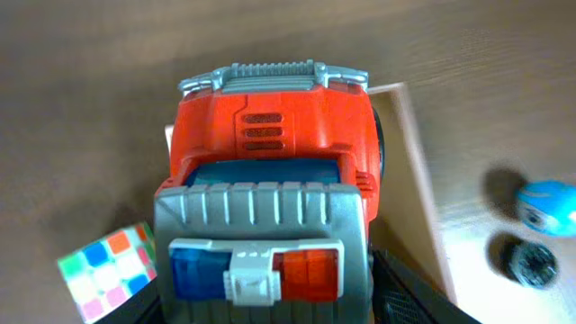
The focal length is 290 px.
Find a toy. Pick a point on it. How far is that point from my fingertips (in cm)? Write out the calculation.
Where the fingertips would meet: pixel (286, 266), depth ≈ 9.5 cm
Toy: pixel (546, 197), depth ≈ 31.1 cm
Ahead = object depth − fingertip depth = 31.1 − 9.5 = 21.6 cm
Right of the fingertips ≈ 27.8 cm
Down from the fingertips ≈ 0.3 cm
Total distance = √(ahead² + right² + down²) = √(21.6² + 27.8² + 0.3²) = 35.2 cm
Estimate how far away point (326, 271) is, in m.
0.06
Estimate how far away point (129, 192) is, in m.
0.30
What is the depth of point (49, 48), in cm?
30.7
